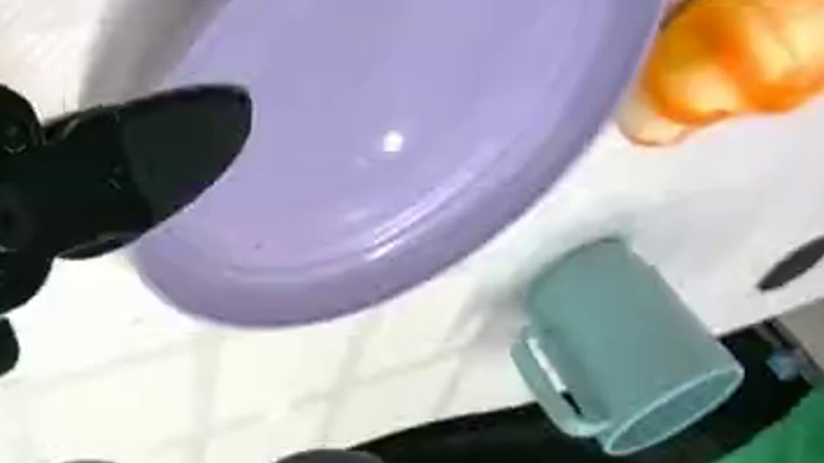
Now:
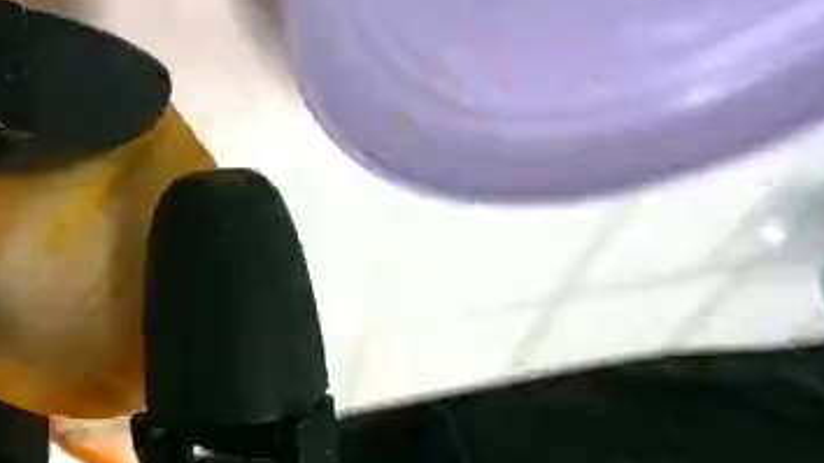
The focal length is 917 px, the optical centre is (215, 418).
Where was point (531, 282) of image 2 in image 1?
[316, 379]
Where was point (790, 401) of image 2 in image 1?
[556, 454]
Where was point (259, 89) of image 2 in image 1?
[101, 268]
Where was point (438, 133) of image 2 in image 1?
[224, 285]
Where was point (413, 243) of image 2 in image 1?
[222, 360]
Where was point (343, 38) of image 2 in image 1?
[153, 236]
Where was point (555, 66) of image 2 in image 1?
[292, 235]
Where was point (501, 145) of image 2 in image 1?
[267, 288]
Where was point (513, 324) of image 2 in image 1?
[310, 413]
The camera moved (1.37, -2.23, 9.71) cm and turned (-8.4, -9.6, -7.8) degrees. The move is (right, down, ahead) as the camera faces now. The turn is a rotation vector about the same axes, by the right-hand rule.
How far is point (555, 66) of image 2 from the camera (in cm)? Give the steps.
Match in image 1: (292, 235)
Lens distortion: small
Without the rotation = (292, 235) rotated by (8.4, 9.6, 7.8) degrees = (493, 106)
Disparity in x = 493 - 555 = -62 px
Pixels from centre = 493 - 215 = 278 px
Depth = (focal length × move right - pixels from centre × move ahead) / disparity = (917 × 1.37 - 278 × 9.71) / (-62) = (1256.29 - 2699.38) / (-62) = -1443.09 / (-62) = 23.3 cm
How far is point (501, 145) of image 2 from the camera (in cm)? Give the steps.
Match in image 1: (267, 288)
Lens distortion: small
Without the rotation = (267, 288) rotated by (8.4, 9.6, 7.8) degrees = (456, 161)
Disparity in x = 456 - 501 = -45 px
Pixels from centre = 456 - 215 = 241 px
Depth = (focal length × move right - pixels from centre × move ahead) / disparity = (917 × 1.37 - 241 × 9.71) / (-45) = (1256.29 - 2340.11) / (-45) = -1083.82 / (-45) = 24.1 cm
